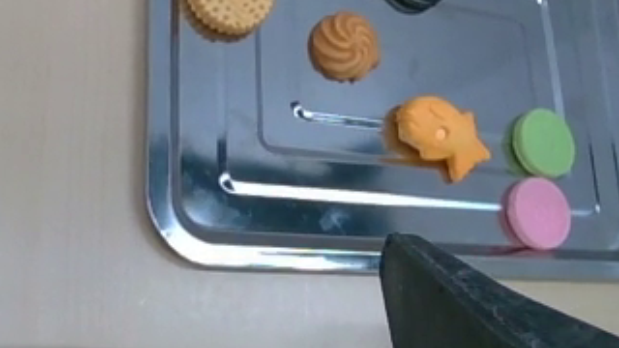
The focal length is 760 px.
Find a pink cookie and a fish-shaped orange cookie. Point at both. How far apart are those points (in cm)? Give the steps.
Pink cookie: pixel (540, 221), depth ≈ 45.5 cm
Fish-shaped orange cookie: pixel (434, 126), depth ≈ 43.3 cm
Offset across the image ≈ 9.1 cm
Depth offset = 45.5 − 43.3 = 2.2 cm
Straight-line distance = √(offset across the image² + depth offset²) = √(9.1² + 2.2²) = 9.4 cm
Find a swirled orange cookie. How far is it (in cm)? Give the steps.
Pixel: (343, 47)
Edge pixels: (310, 46), (378, 46)
Size in the image = 378 − 310 = 68 px
True size ≈ 4.0 cm
Depth = focal length × true size ÷ size in the image = 760 × 4.0 ÷ 68 = 44.7 cm
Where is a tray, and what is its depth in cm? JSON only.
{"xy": [279, 169], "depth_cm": 40.8}
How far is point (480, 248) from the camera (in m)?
0.442
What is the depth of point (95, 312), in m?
0.354
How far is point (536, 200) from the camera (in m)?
0.458
